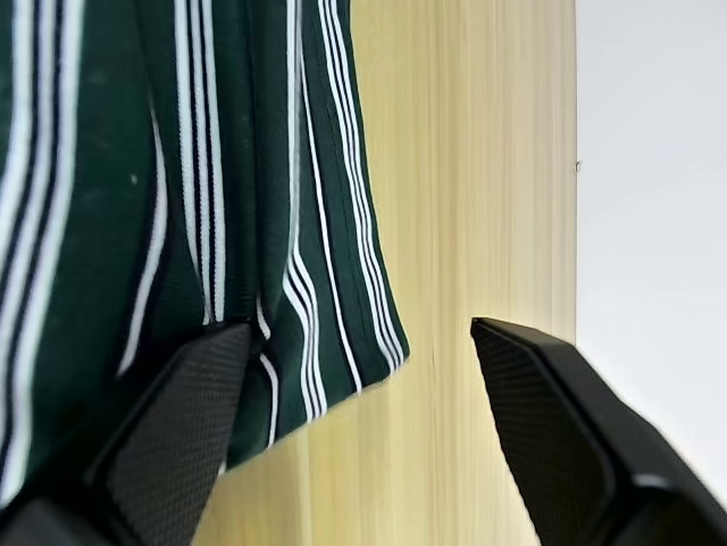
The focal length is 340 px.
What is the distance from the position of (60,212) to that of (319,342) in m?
0.077

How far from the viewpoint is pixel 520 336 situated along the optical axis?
0.076 metres

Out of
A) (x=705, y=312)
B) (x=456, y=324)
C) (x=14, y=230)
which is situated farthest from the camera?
(x=705, y=312)

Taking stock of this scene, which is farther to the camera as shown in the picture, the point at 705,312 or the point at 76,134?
the point at 705,312

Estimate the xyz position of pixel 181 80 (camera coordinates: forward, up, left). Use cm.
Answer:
(8.5, 5.3, 4.5)

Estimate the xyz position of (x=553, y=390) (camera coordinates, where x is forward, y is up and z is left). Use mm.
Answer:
(62, -17, -34)

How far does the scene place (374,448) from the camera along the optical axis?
0.155m

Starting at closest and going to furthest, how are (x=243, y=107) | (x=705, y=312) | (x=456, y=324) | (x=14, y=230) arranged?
(x=14, y=230) → (x=243, y=107) → (x=456, y=324) → (x=705, y=312)

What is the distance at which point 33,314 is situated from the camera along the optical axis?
6.5 centimetres

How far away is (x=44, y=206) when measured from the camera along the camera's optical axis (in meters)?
0.065

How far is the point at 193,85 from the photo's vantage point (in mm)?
87

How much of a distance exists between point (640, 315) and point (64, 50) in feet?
2.074

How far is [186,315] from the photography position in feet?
0.283

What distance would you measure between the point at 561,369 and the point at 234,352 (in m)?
0.073

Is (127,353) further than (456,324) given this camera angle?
No

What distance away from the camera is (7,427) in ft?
0.203

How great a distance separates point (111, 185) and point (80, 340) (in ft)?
0.108

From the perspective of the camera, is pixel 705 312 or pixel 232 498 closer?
pixel 232 498

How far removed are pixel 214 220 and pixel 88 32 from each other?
0.143 feet

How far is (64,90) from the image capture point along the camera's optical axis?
0.066 m

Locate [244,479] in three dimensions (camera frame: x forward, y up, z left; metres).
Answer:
(0.100, -0.053, 0.034)

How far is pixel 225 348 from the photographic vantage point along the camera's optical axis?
0.082 metres

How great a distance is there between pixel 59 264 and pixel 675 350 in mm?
645
